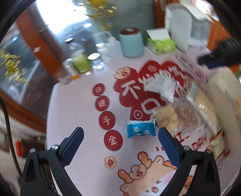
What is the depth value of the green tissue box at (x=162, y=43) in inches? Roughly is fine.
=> In this image, the depth of the green tissue box at (x=162, y=43) is roughly 14 in.
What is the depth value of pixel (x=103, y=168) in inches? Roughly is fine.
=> In this image, the depth of pixel (x=103, y=168) is roughly 8 in.
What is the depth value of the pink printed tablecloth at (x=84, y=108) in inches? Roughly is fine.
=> In this image, the depth of the pink printed tablecloth at (x=84, y=108) is roughly 13 in.
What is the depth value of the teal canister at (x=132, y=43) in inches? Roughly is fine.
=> In this image, the depth of the teal canister at (x=132, y=43) is roughly 13 in.
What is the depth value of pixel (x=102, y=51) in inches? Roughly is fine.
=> In this image, the depth of pixel (x=102, y=51) is roughly 14 in.
